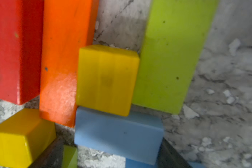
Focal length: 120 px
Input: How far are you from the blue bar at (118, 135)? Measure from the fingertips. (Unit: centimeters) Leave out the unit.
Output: 1.7
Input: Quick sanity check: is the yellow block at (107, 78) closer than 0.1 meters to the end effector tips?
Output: Yes
